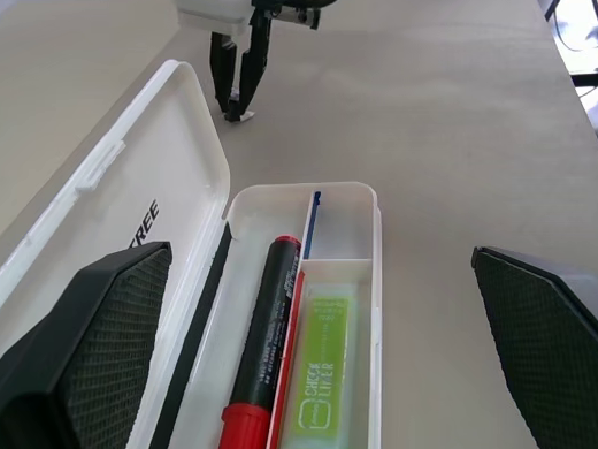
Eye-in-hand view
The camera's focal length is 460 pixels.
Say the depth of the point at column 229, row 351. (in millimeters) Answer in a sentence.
The point at column 229, row 351 is at a depth of 197 mm.
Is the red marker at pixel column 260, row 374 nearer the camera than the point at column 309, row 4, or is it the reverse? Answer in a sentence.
Out of the red marker at pixel column 260, row 374 and the point at column 309, row 4, closest to the camera is the red marker at pixel column 260, row 374.
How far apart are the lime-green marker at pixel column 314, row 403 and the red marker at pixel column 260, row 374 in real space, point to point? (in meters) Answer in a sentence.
A string stretched from the lime-green marker at pixel column 314, row 403 to the red marker at pixel column 260, row 374 would measure 0.023 m.
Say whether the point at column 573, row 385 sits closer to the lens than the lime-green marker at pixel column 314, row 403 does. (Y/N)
Y.
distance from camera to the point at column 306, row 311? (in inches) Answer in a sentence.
Along the camera's viewing axis, the point at column 306, row 311 is 7.6 in out.
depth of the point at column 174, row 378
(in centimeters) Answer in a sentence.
The distance between the lens and the point at column 174, row 378 is 18.3 cm.
